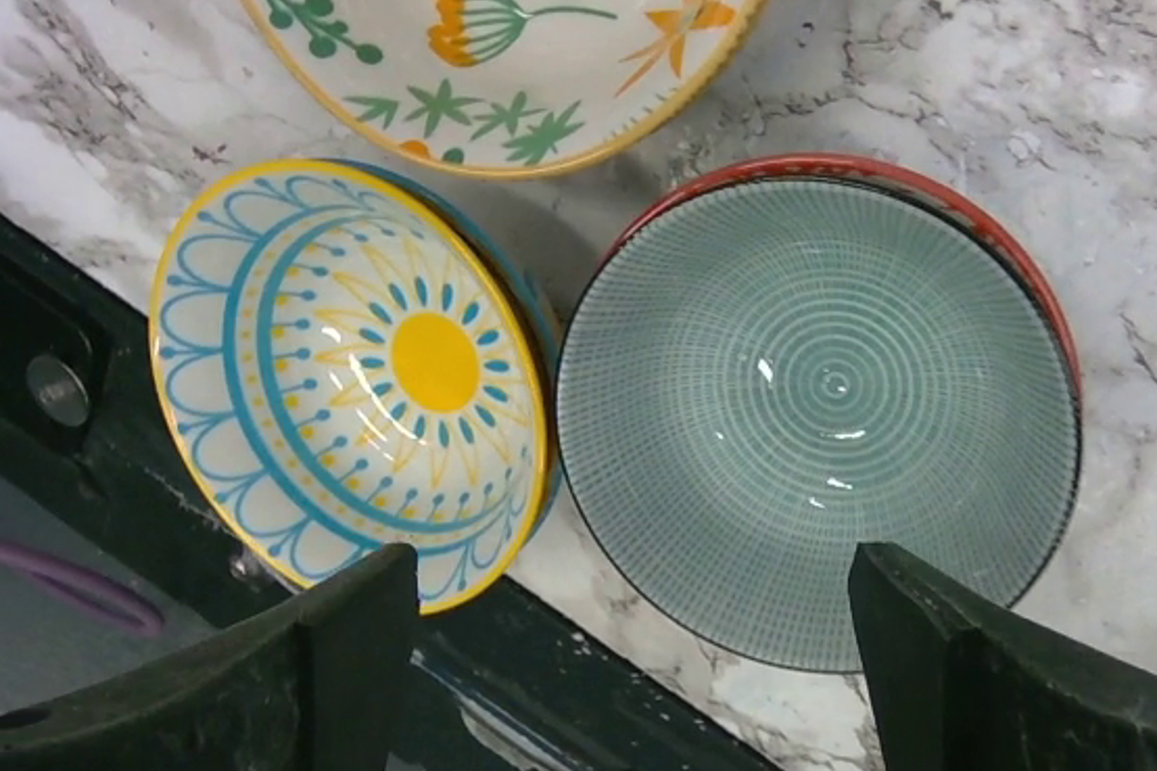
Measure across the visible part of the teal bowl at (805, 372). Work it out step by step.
Actual size ~ 11.0 cm
Edge pixels: (585, 516), (1043, 318)
Size in the image = sqrt((1043 - 585)**2 + (516 - 318)**2) = 499 px
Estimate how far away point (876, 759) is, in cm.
29.5
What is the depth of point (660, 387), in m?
0.214
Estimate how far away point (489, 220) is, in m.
0.251
